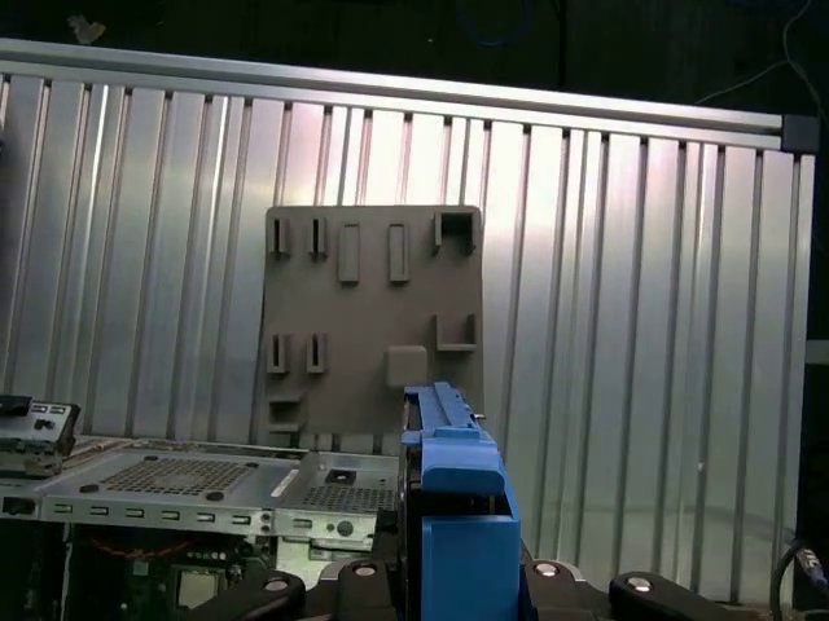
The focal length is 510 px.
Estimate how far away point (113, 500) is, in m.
0.31
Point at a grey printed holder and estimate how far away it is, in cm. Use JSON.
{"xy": [369, 324], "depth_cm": 48.6}
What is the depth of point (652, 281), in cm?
50.4
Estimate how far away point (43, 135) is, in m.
0.50
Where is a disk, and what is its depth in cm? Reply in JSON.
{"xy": [456, 518], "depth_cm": 10.8}
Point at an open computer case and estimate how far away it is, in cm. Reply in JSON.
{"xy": [196, 487], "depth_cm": 34.9}
